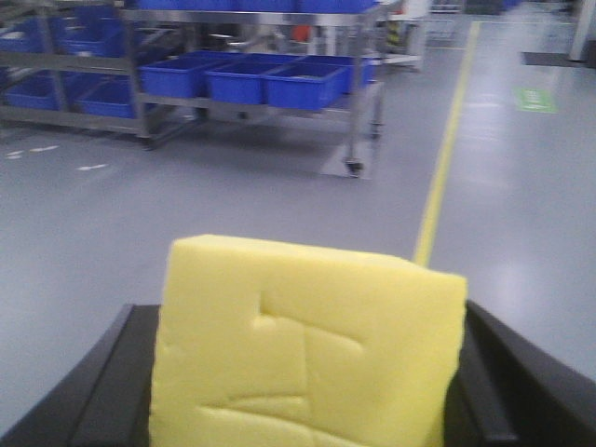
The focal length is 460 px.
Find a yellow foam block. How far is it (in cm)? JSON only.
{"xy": [292, 345], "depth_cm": 8.3}
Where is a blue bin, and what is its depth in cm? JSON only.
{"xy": [301, 86], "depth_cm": 245.9}
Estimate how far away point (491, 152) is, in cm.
286.8
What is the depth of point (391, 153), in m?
2.92
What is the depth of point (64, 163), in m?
2.91
